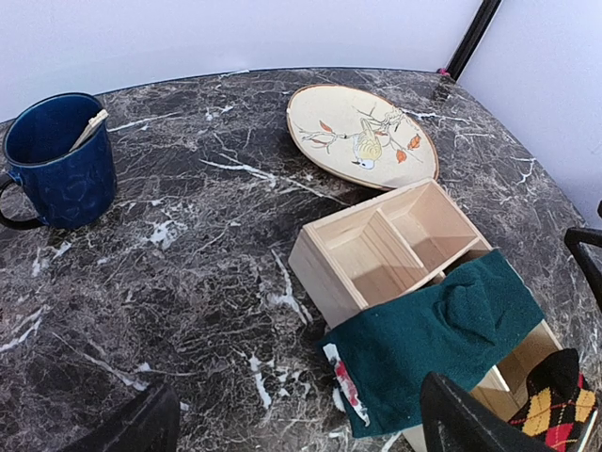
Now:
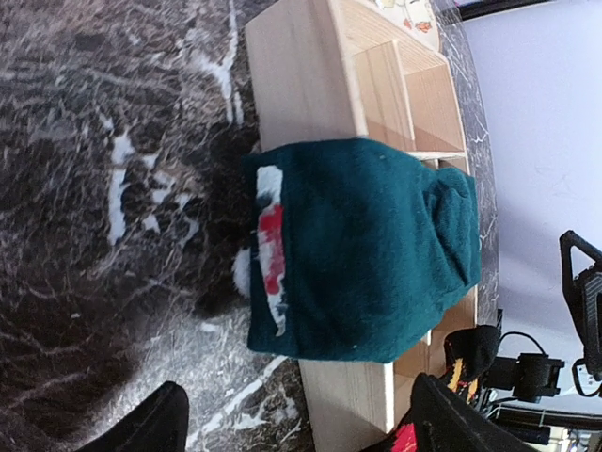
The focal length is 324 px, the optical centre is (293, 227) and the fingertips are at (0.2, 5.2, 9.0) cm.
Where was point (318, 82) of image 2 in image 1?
[332, 287]
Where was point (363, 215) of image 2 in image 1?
[380, 348]
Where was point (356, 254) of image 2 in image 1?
[388, 369]
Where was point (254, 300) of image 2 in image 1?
[347, 412]
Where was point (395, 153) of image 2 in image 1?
[388, 304]
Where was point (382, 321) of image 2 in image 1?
[418, 398]
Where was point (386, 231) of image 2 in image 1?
[396, 351]
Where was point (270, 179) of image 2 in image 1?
[331, 350]
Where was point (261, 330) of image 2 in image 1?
[356, 426]
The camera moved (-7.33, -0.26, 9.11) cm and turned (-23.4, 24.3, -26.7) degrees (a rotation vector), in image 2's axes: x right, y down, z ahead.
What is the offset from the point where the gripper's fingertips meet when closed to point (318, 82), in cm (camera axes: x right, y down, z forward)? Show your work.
In image 1: (332, 287)
Lens distortion: small
Without the rotation = (332, 287) rotated by (23.4, -24.3, 26.7) degrees = (193, 133)
Parallax in x = 193 − 318 = -125 px
Pixels from centre = 193 − 293 = -100 px
Depth = (focal length × move right − pixels from centre × move ahead) ÷ parallax = (324 × (-7.33) − (-100) × 9.11) ÷ (-125) = (-2374.92 − (-911)) ÷ (-125) = -1463.92 ÷ (-125) = 11.7 cm
Right of the camera ≈ 1.0 cm
Down from the camera ≈ -5.6 cm
From the fingertips = (right, down, depth) − fingertips = (1.0, -5.6, 11.7) − (0.2, 5.2, 9.0) = (0.8, -10.8, 2.7) cm
Between the fingers? no
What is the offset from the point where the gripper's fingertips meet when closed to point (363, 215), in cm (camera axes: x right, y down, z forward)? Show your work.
In image 1: (380, 348)
Lens distortion: small
Without the rotation = (380, 348) rotated by (23.4, -24.3, 26.7) degrees = (212, 206)
Parallax in x = 212 − 363 = -151 px
Pixels from centre = 212 − 293 = -81 px
Depth = (focal length × move right − pixels from centre × move ahead) ÷ parallax = (324 × (-7.33) − (-81) × 9.11) ÷ (-151) = (-2374.92 − (-737.91)) ÷ (-151) = -1637.01 ÷ (-151) = 10.8 cm
Right of the camera = (x − centre x) × depth ÷ focal length = (363 − 293) × 10.8 ÷ 324 = 2.3 cm
Down from the camera = (y − centre y) × depth ÷ focal length = (215 − 227) × 10.8 ÷ 324 = -0.4 cm
From the fingertips = (right, down, depth) − fingertips = (2.3, -0.4, 10.8) − (0.2, 5.2, 9.0) = (2.1, -5.6, 1.8) cm
Between the fingers? no
